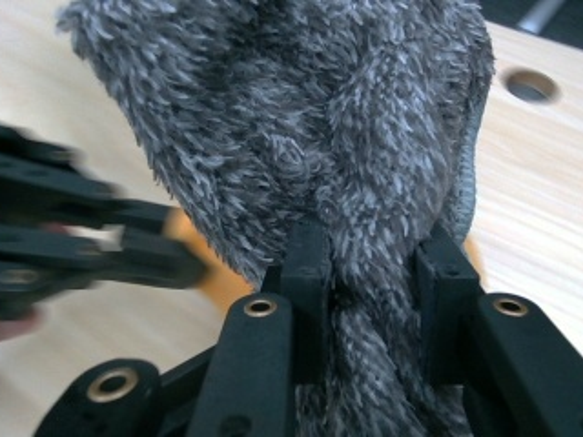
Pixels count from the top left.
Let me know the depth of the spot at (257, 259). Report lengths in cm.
around 9.6 cm

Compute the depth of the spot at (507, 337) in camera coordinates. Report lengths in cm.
around 5.9 cm

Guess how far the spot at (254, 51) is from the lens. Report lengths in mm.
around 100 mm

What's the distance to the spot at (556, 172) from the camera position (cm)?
around 28.5 cm

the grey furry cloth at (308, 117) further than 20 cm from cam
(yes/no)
no

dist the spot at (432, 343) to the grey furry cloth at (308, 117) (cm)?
around 6.2 cm

